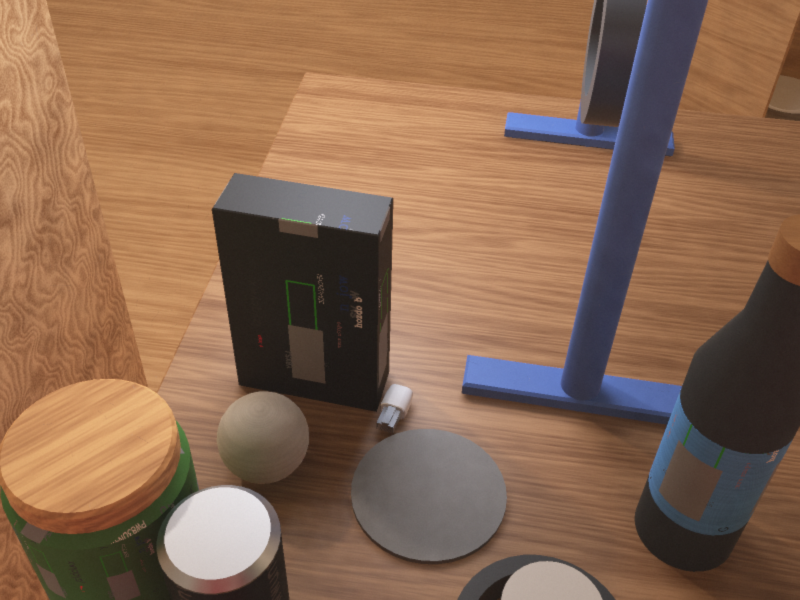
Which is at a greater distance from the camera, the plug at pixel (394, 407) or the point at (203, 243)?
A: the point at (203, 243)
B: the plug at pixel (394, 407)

A

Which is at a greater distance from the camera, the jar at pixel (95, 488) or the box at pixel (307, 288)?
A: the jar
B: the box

B

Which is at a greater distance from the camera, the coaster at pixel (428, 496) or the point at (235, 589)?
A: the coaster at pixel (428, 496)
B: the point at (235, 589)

A

